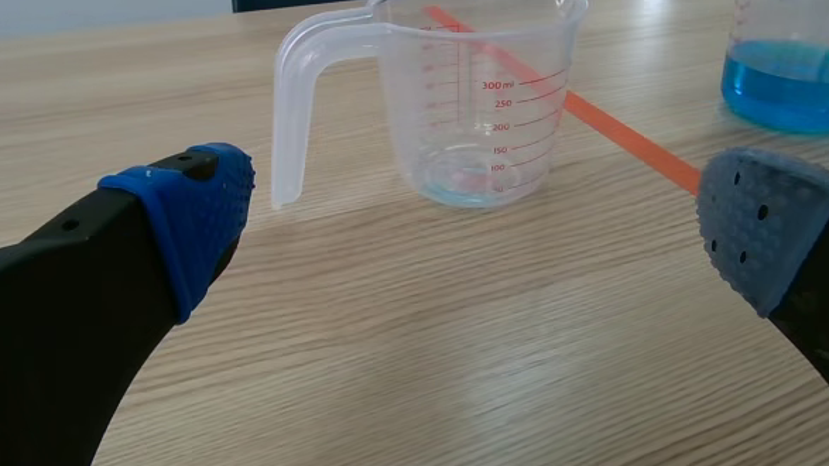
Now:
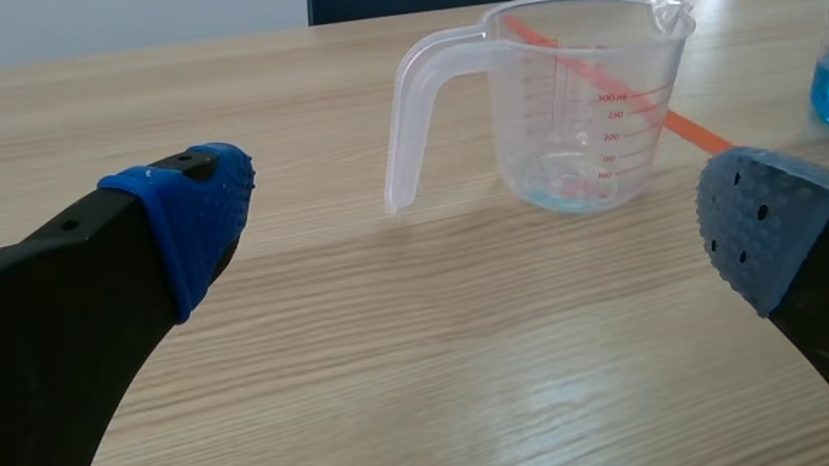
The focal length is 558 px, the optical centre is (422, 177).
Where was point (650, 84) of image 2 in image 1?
[546, 70]
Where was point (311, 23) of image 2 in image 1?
[235, 10]
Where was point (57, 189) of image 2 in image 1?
out of view
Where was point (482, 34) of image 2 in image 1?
[368, 17]
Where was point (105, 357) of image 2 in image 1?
on the gripper
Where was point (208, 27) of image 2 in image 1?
[142, 15]
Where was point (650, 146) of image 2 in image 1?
[548, 136]
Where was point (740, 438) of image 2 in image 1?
[610, 448]
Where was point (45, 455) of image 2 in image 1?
on the gripper
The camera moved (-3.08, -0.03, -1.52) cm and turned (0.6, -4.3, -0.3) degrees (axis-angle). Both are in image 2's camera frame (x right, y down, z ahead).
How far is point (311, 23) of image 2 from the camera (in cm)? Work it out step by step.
Match in image 1: (235, 10)
Lens distortion: small
With the camera's turn undone = (235, 10) rotated by (-0.6, 4.3, 0.3) degrees = (282, 19)
Disparity in x = 282 - 311 = -29 px
Pixels from centre = 282 - 422 = -140 px
Depth = (focal length * move right - pixels from centre * move ahead) / disparity = (558 * (-3.08) - (-140) * (-1.52)) / (-29) = (-1718.64 - 212.8) / (-29) = -1931.44 / (-29) = 66.6 cm
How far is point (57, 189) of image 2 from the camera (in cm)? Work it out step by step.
Match in image 1: out of view, so can't triangulate
Estimated depth: about 30.9 cm
